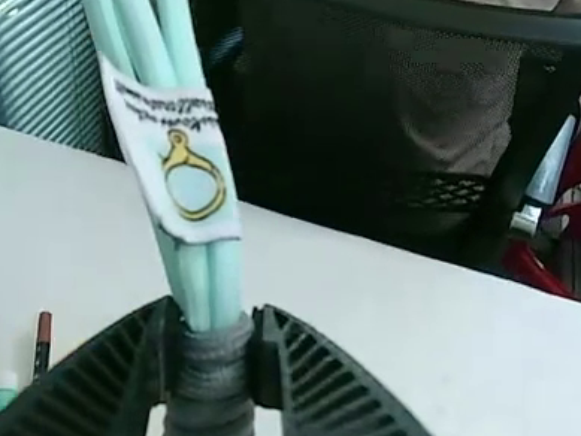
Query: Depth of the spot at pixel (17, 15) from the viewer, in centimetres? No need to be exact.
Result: About 111 centimeters.
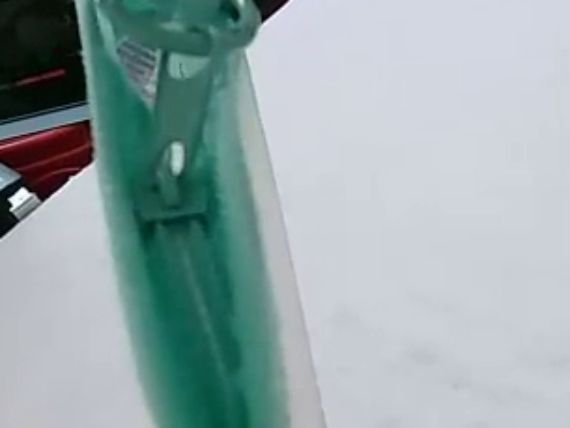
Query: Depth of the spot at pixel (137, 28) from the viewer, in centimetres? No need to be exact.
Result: About 11 centimeters.
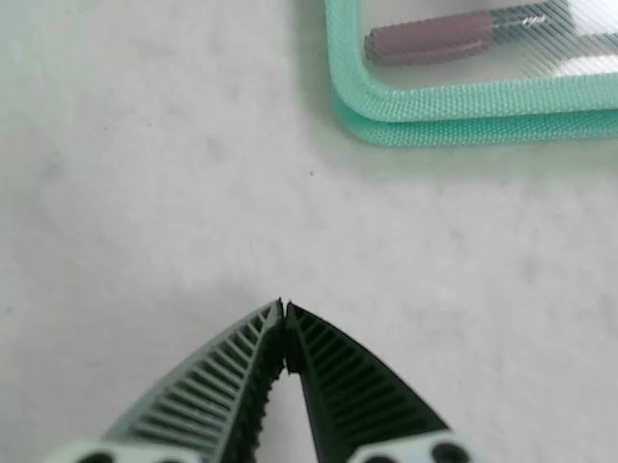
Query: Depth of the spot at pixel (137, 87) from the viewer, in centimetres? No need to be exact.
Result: About 21 centimeters.
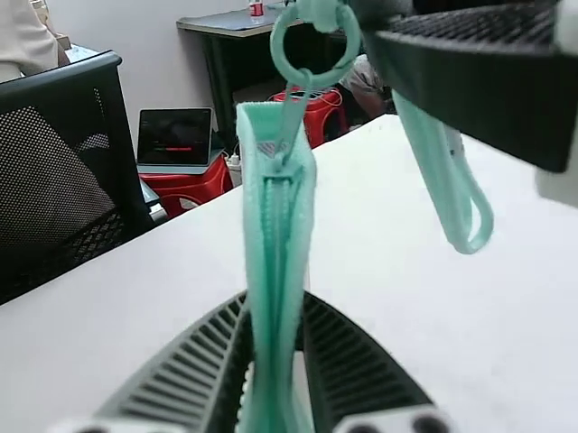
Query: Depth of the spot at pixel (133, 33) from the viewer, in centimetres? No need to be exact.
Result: About 193 centimeters.
